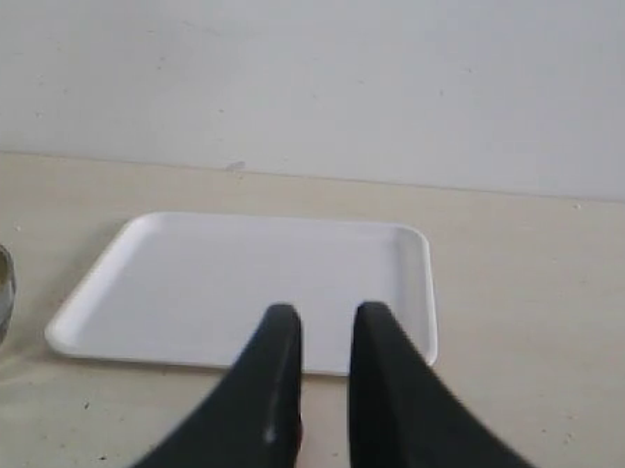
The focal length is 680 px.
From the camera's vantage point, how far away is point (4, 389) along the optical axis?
0.44m

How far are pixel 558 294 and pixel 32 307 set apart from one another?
1.282ft

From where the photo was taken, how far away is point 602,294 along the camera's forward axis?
527 mm

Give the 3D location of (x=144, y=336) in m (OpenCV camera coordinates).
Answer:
(-0.114, 0.069, 0.481)

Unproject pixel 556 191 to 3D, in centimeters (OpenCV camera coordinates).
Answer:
(24.1, -4.2, 67.3)

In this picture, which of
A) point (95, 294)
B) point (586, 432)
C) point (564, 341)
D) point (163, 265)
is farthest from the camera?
point (163, 265)

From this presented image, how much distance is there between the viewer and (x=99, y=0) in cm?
65.4

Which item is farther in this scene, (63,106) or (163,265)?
(63,106)

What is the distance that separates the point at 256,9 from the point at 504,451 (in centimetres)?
60.7

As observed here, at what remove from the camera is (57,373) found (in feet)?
1.48

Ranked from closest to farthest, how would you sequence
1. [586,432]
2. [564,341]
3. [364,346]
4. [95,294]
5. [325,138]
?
[364,346]
[586,432]
[564,341]
[95,294]
[325,138]

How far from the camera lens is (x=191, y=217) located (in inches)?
24.41

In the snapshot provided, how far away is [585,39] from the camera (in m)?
0.59

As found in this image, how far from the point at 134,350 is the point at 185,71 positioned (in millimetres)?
317

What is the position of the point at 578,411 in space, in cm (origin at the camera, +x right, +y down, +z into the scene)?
(15.9, 10.6, 42.1)

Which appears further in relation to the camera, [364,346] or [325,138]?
[325,138]

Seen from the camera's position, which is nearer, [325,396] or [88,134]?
[325,396]

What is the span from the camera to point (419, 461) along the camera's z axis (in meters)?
0.07

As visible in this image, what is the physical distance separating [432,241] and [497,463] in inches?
20.85

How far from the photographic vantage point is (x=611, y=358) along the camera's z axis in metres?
0.46

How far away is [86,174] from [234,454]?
68.3cm

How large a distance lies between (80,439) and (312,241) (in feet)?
0.83

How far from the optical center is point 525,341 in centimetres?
47.7
